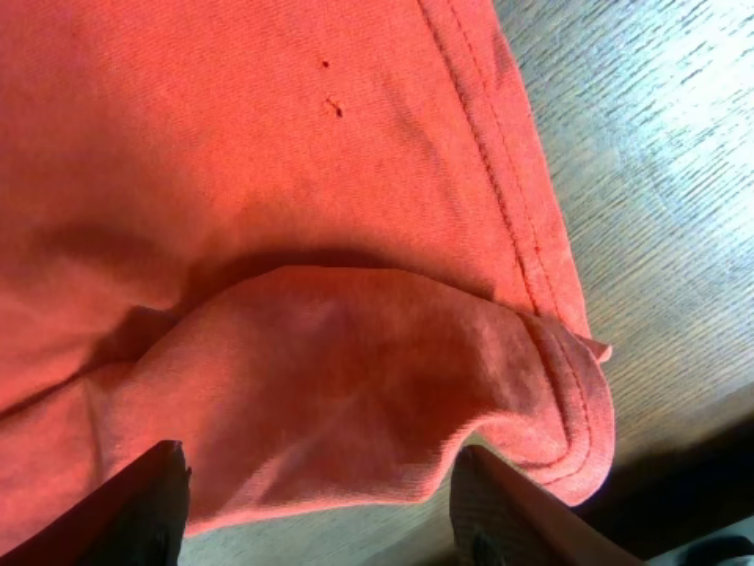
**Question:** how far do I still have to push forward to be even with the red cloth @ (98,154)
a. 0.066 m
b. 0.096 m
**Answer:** a. 0.066 m

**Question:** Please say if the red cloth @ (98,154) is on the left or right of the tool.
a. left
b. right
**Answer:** a. left

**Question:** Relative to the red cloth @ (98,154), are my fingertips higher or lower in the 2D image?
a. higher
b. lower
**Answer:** b. lower

